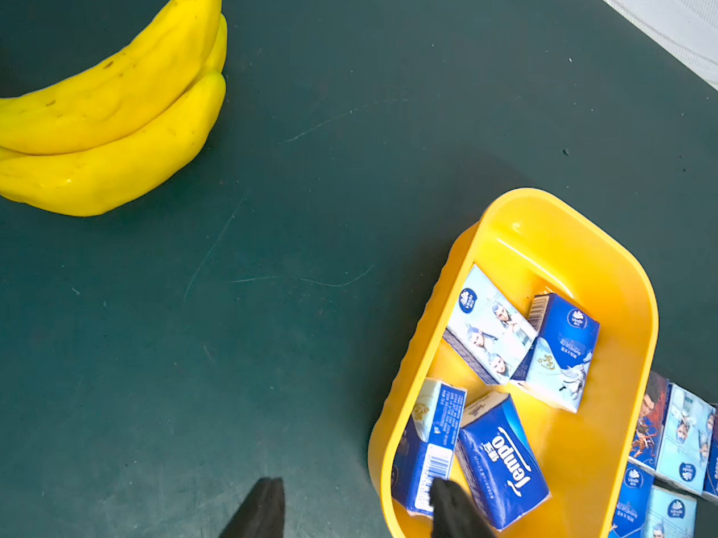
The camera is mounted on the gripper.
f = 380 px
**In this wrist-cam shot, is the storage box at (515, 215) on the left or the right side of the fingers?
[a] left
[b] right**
[b]

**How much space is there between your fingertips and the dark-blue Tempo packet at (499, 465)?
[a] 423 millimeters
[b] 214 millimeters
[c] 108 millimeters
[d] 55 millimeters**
[b]

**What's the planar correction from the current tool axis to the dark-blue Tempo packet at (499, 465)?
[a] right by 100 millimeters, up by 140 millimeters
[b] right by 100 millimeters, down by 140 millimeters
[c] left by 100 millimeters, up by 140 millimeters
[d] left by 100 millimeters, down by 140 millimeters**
[b]

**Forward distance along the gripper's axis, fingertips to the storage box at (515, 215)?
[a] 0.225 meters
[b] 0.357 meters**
[a]

